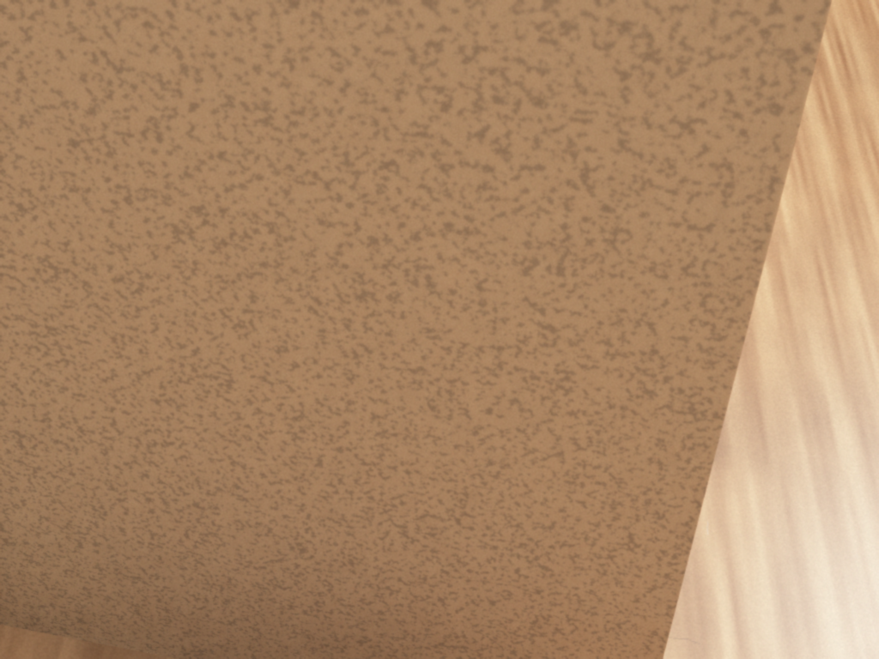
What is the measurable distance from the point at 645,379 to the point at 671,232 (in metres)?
0.033

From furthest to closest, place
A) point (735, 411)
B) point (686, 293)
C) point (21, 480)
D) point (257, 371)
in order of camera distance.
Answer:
point (735, 411)
point (21, 480)
point (257, 371)
point (686, 293)

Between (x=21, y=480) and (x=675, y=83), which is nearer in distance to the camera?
(x=675, y=83)

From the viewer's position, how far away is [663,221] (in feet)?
0.588

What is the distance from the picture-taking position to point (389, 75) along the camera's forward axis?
17.0cm

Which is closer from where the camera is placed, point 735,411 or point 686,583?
point 686,583

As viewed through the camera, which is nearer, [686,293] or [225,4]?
[225,4]

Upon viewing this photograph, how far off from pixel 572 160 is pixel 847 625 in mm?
204

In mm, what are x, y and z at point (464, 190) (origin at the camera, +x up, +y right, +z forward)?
(20, 4, 183)

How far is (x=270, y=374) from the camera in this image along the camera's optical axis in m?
0.225

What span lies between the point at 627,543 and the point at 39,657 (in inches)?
6.60

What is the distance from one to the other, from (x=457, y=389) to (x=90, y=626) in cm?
15.3

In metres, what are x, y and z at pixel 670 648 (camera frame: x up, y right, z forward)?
(-0.082, 0.059, 0.325)

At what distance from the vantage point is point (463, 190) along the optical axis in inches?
7.18

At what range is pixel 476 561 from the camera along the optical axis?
0.849 ft

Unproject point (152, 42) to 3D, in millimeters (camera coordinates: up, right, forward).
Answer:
(39, -39, 174)

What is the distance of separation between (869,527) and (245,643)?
0.562ft

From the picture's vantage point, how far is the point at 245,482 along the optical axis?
0.254 m

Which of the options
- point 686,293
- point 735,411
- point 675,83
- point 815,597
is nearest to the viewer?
point 675,83

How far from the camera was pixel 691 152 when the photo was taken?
16.9 centimetres

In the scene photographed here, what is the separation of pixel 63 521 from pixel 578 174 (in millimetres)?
162

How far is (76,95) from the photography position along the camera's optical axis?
0.184 metres

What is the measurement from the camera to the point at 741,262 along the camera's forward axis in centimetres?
18.2
